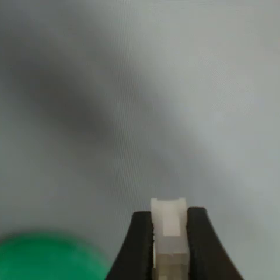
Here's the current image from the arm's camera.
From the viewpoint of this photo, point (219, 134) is 19.2 cm away.
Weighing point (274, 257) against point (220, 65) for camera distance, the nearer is point (220, 65).
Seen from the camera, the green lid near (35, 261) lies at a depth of 21.6 cm.
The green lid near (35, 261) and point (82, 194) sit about 5.2 cm from each other.
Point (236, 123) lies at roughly 19.0 cm from the camera.
